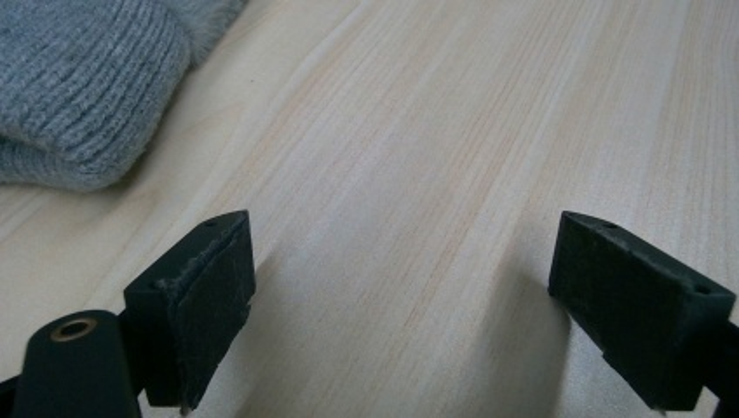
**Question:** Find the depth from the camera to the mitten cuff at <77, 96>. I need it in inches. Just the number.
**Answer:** 3.8

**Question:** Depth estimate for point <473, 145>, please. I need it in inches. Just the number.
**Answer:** 5.0

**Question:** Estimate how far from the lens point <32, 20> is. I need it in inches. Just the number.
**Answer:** 3.8

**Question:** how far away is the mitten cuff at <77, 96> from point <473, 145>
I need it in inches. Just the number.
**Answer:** 4.5

